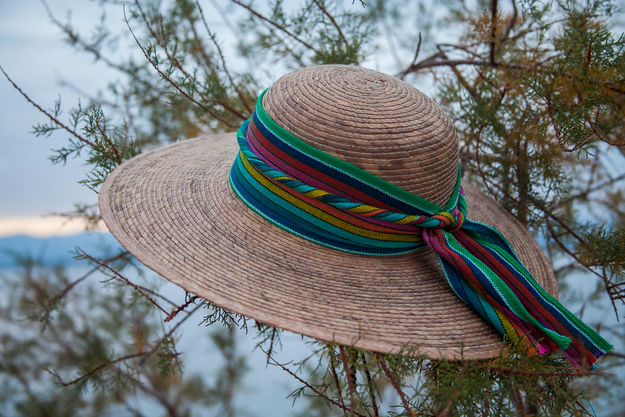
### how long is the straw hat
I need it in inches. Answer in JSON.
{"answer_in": 15.9}

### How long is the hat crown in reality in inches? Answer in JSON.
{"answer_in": 7.2}

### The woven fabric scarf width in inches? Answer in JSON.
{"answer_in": 3.8}

